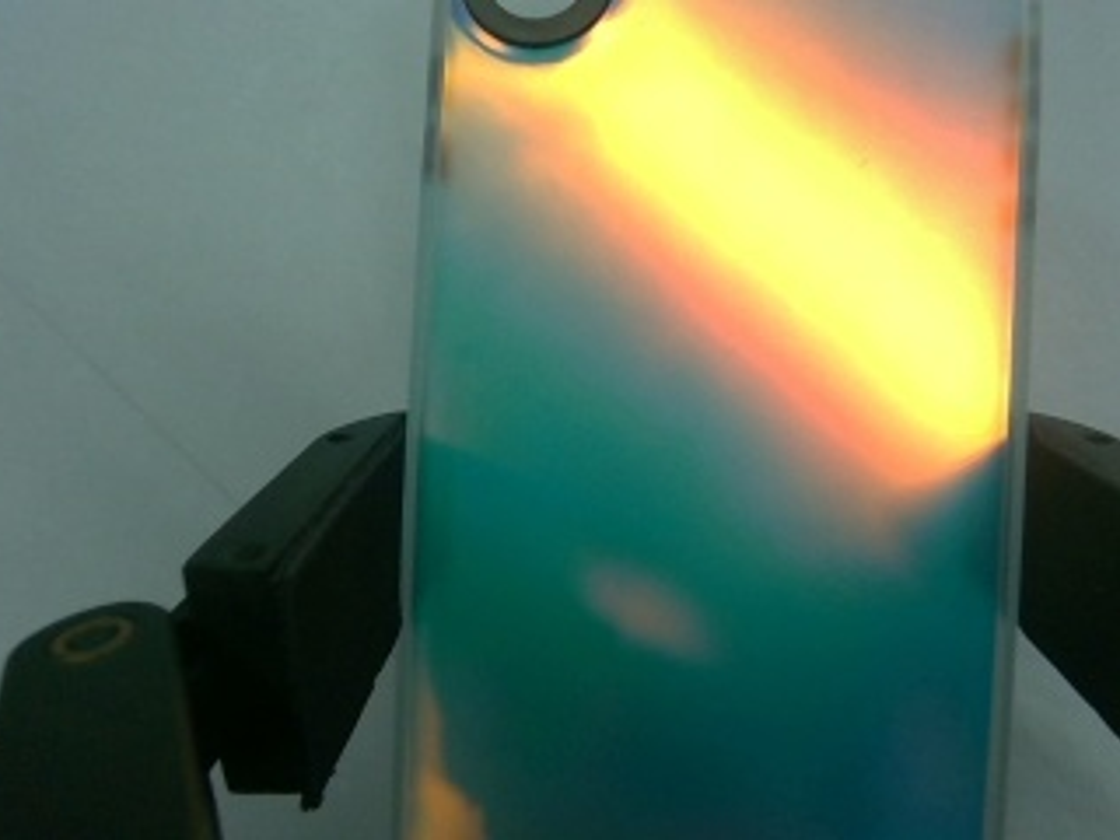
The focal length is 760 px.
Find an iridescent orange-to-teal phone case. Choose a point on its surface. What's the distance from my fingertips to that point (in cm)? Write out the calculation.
Where the fingertips would meet: pixel (692, 463), depth ~ 11.2 cm
Iridescent orange-to-teal phone case: pixel (712, 411), depth ~ 8.2 cm
Forward = object depth - fingertip depth = 8.2 - 11.2 = -3.0 cm
Right of the fingertips ~ 0.0 cm
Down from the fingertips ~ -0.7 cm
Straight-line distance = sqrt(forward**2 + right**2 + down**2) = sqrt((-3.0)**2 + 0.0**2 + (-0.7)**2) = 3.1 cm
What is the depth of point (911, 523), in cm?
8.1
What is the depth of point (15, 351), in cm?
13.8
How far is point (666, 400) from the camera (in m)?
0.082
